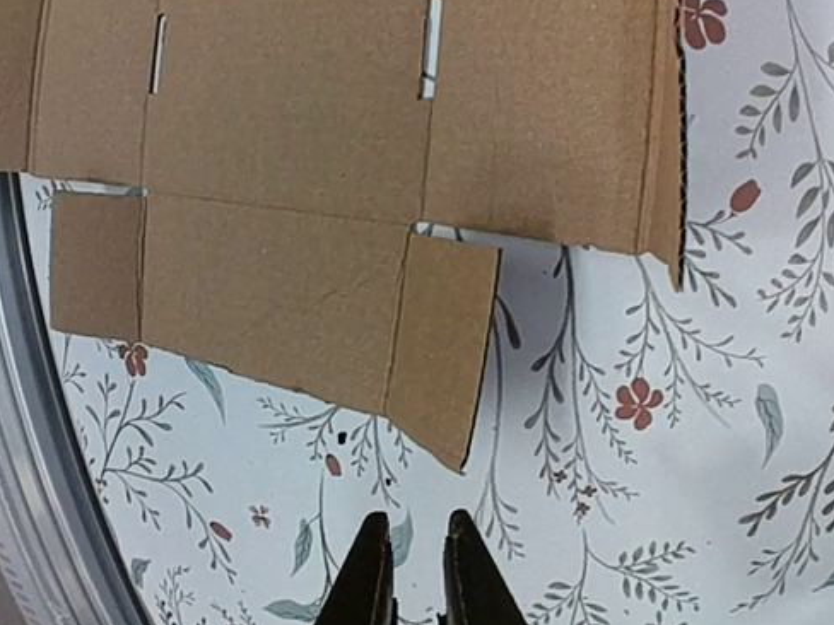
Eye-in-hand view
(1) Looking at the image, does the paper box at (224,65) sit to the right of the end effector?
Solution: Nope.
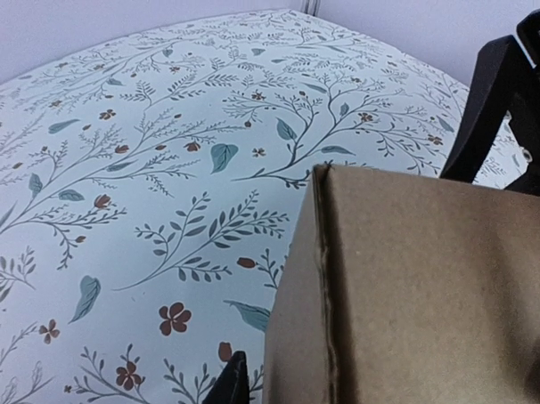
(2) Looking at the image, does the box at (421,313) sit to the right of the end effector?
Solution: Yep.
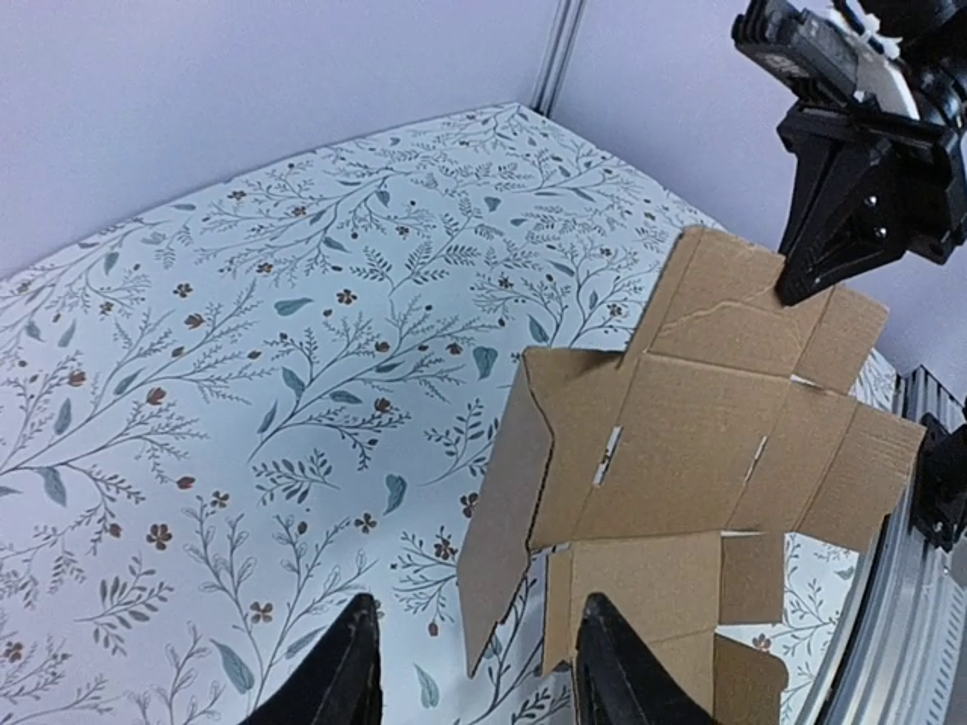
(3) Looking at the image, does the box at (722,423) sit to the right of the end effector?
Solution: Yep.
